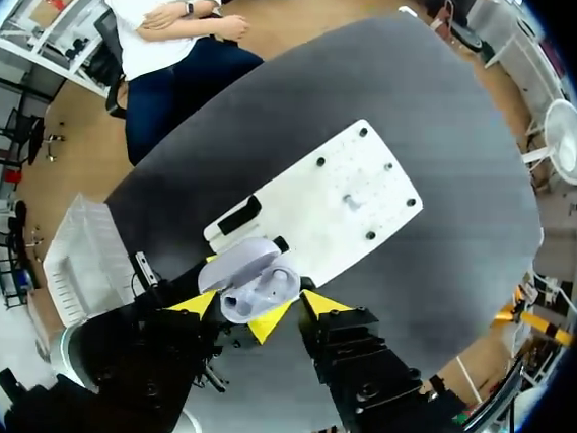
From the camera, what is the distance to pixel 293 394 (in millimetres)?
294

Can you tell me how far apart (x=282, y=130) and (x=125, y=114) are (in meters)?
0.754

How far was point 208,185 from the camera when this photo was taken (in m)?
0.310

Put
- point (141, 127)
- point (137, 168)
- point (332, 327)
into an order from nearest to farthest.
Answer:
1. point (332, 327)
2. point (137, 168)
3. point (141, 127)

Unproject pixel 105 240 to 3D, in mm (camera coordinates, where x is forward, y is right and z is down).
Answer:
(284, -328, 45)

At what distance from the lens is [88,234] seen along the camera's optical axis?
244 millimetres

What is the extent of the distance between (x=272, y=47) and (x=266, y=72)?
1.132 meters

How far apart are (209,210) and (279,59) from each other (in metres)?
0.288

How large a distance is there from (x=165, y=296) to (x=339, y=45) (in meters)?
0.448

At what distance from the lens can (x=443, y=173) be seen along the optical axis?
0.279m

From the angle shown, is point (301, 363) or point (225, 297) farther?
point (301, 363)

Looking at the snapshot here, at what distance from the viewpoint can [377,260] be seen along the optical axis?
11.29 inches

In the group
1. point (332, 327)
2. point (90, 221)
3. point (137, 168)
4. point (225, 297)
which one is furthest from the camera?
point (137, 168)

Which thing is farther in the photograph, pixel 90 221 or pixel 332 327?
pixel 90 221

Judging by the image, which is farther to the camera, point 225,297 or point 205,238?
point 205,238

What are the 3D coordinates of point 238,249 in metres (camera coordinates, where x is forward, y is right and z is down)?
(0.101, -0.024, 0.016)

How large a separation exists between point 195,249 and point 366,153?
295 millimetres

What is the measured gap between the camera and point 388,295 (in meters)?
0.285

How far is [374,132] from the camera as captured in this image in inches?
11.18

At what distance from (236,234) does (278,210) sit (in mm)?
68

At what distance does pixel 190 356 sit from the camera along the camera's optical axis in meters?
0.061

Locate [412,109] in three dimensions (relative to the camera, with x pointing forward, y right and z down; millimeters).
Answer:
(284, 212, -178)

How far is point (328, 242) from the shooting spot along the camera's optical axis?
0.288 m
